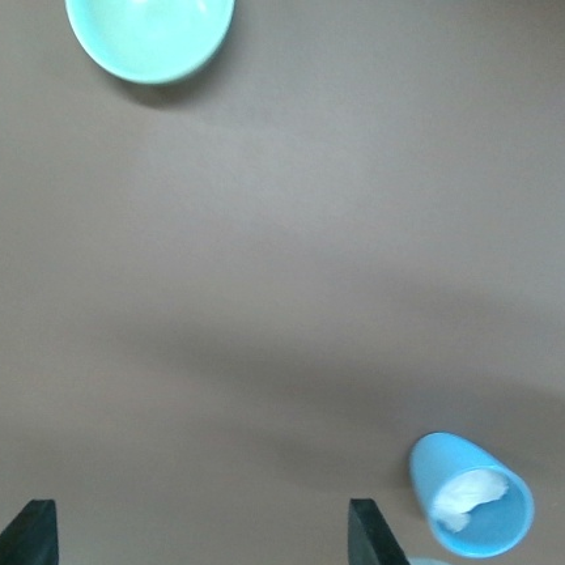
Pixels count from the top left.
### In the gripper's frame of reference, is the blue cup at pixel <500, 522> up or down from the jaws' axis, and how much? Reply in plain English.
The up/down offset of the blue cup at pixel <500, 522> from the tool axis, in the gripper's frame, is 13.4 cm down.

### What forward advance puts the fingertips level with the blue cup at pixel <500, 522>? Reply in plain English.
The approach-axis offset between the TCP and the blue cup at pixel <500, 522> is 25.4 cm.

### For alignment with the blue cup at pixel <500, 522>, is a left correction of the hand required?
no

